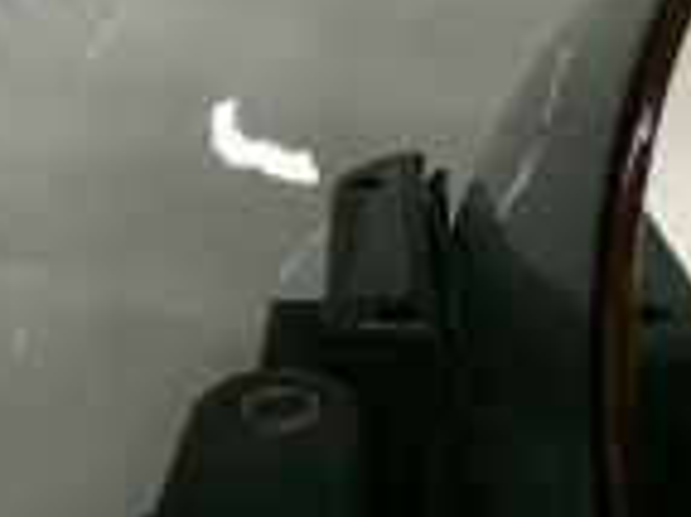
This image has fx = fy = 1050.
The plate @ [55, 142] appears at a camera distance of 11.8 cm.
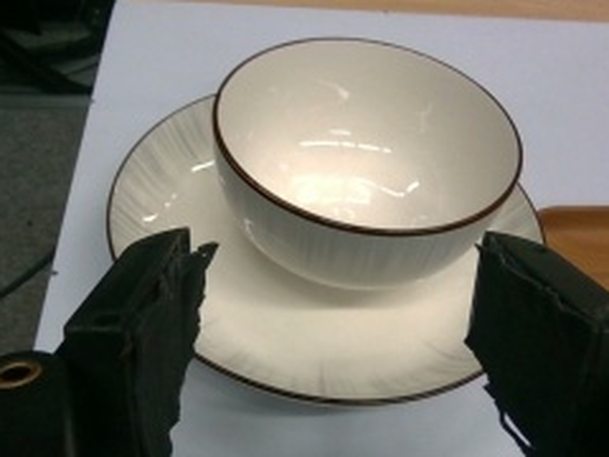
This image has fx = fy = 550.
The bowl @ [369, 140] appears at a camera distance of 25.5 cm.
